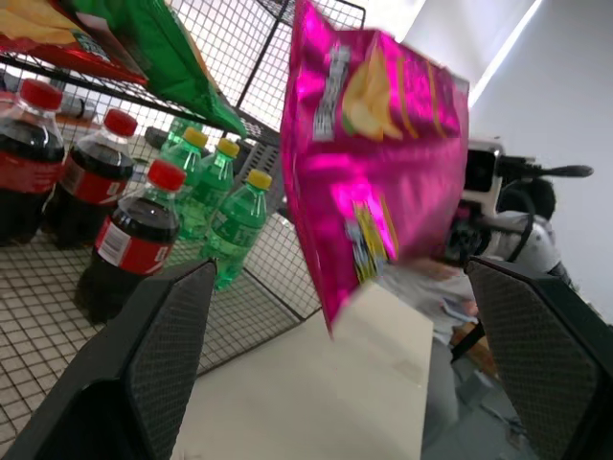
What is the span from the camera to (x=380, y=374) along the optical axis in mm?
515

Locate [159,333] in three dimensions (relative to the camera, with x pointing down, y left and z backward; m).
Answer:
(0.018, 0.027, -0.067)

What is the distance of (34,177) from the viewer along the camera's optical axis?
12.35 inches

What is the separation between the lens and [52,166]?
0.321 m

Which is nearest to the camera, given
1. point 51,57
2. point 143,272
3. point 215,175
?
point 51,57

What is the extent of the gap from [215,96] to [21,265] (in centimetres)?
24.6

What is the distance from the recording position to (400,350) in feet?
2.014

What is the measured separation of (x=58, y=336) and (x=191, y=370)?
282mm

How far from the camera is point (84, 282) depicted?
0.318 metres

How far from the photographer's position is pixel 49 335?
29.5 cm

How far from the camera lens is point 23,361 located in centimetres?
26.7

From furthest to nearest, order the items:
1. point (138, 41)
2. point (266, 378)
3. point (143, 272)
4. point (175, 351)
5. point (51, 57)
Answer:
point (266, 378) > point (143, 272) > point (138, 41) > point (51, 57) > point (175, 351)

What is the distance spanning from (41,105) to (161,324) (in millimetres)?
325

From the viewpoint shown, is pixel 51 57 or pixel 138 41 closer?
pixel 51 57

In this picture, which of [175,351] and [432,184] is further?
[432,184]

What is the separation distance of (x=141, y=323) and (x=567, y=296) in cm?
8.1

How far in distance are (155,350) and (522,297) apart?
2.91 inches

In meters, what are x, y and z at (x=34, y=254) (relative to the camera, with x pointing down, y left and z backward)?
(0.020, 0.262, -0.356)

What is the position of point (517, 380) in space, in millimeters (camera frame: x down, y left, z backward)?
(32, -45, -80)

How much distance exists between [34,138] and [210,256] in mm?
216

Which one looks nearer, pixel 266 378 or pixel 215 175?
pixel 266 378

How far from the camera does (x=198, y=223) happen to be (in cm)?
52.5

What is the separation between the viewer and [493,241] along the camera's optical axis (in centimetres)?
31.8
